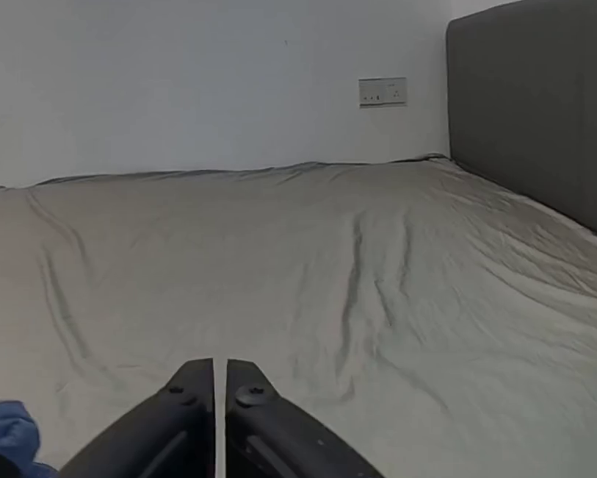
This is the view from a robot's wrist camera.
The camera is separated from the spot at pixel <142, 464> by 6.5cm.
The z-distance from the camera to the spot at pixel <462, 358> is 47.9cm.
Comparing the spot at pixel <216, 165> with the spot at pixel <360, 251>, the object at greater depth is the spot at pixel <216, 165>.
